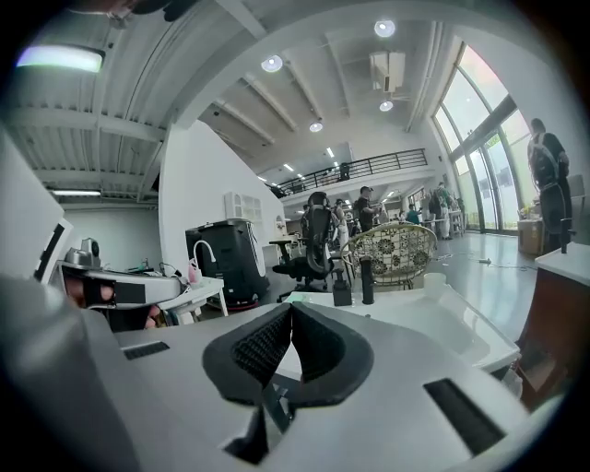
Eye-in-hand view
At what distance from the camera does point (x=350, y=125) appear? A rough figure will do. approx. 4.6m
Estimate the depth separation of point (x=200, y=211) relative to point (x=178, y=312). A rough figure will do. approx. 1.5m
Camera distance of point (x=364, y=142)? A rough figure will do. approx. 4.7m
